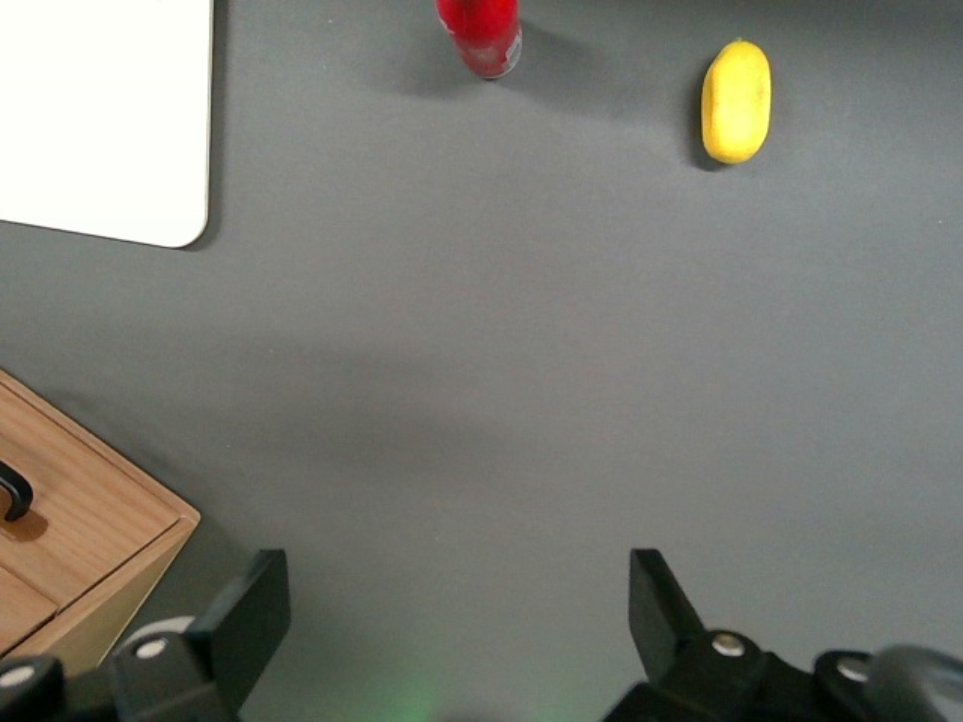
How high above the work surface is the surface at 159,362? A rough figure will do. The surface at 159,362 is 0cm above the work surface.
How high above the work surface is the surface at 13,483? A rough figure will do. Relative to the work surface, the height of the surface at 13,483 is 13cm.
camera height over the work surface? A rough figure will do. The lens's height over the work surface is 51cm.
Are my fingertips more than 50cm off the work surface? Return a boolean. false
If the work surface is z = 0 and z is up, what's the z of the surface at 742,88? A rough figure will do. Relative to the work surface, the height of the surface at 742,88 is 5cm.
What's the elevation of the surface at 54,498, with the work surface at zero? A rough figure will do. Relative to the work surface, the height of the surface at 54,498 is 9cm.
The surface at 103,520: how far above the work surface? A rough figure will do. Relative to the work surface, the height of the surface at 103,520 is 8cm.
